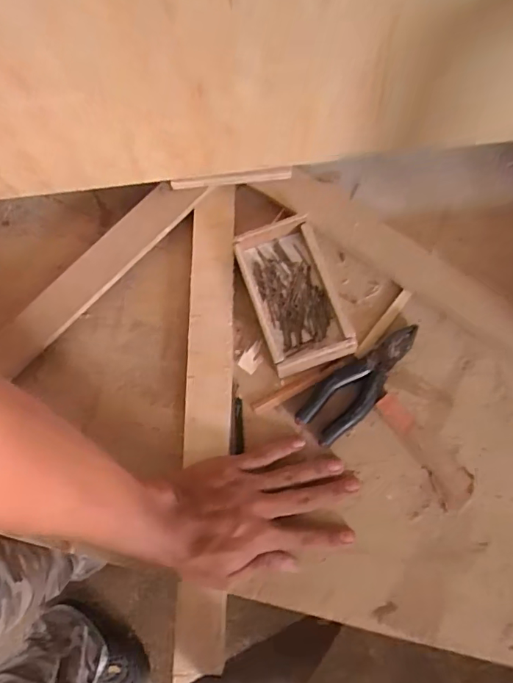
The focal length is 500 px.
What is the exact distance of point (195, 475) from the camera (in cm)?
42.6

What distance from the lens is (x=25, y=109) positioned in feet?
1.335

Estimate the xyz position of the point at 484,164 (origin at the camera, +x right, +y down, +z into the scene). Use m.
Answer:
(0.239, -0.185, 0.519)

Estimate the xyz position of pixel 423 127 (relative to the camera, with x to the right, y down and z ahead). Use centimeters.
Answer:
(15.1, -19.4, 44.8)

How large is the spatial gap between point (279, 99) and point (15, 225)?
0.333 m

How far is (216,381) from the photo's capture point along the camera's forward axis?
480 mm

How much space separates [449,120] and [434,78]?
0.171ft

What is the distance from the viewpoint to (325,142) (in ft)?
1.565

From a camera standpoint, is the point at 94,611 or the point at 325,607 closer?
the point at 325,607

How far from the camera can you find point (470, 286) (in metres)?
0.488

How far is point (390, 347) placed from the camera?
0.477 m

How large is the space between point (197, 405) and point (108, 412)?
0.091 meters

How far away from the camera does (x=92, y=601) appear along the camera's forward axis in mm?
1112

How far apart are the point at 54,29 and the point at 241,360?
30.7 cm

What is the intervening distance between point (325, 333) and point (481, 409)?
0.160 metres

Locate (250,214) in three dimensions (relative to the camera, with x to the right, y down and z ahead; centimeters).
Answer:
(-0.7, -14.3, 55.7)

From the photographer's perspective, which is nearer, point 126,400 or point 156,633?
point 126,400

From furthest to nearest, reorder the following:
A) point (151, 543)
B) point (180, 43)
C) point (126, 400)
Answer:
point (126, 400)
point (151, 543)
point (180, 43)

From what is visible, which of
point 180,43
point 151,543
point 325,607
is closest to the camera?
point 180,43

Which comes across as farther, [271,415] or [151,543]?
[271,415]

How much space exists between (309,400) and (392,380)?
0.267ft

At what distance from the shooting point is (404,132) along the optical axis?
456 mm

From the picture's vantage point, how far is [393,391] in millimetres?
470
